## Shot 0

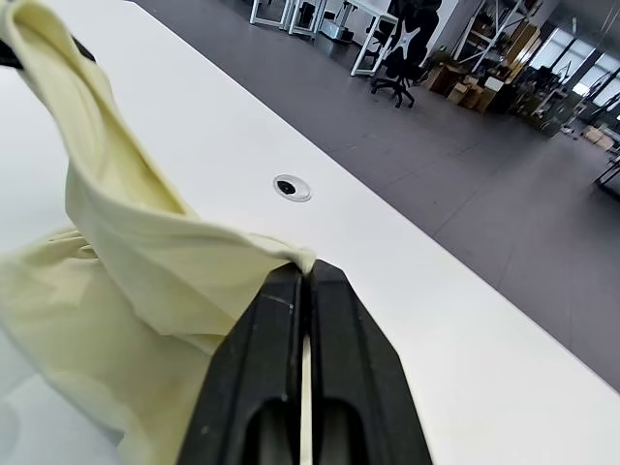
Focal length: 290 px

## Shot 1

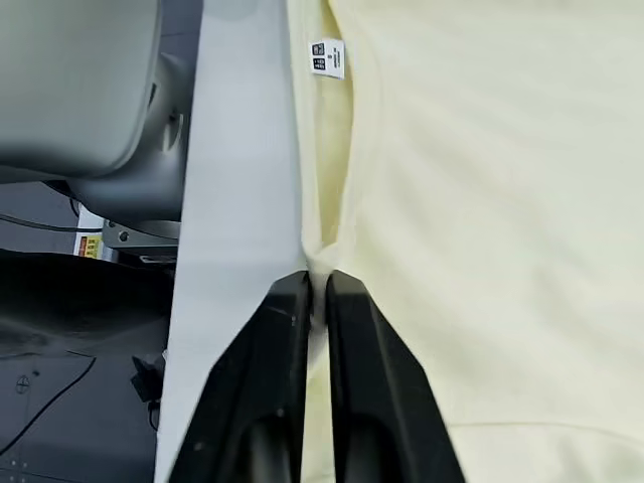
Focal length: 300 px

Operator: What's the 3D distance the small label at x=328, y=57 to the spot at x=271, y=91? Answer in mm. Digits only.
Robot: 36
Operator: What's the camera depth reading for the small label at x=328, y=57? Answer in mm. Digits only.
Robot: 151
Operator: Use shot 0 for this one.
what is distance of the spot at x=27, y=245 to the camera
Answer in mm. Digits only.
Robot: 224
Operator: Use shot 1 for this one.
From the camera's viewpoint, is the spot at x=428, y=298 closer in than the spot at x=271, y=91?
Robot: yes
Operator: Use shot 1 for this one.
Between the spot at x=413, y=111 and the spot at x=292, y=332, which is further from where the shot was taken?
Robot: spot at x=413, y=111
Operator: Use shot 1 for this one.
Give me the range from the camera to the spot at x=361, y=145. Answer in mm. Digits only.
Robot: 147
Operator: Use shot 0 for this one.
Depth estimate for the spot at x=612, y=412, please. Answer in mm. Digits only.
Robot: 339
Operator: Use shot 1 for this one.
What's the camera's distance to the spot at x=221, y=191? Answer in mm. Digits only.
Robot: 159
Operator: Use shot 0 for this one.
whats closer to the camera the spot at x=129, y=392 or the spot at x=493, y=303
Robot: spot at x=129, y=392
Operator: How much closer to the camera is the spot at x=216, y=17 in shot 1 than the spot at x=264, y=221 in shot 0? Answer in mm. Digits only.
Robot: 170
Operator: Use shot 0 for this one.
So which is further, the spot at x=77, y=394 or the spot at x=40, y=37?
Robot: spot at x=77, y=394
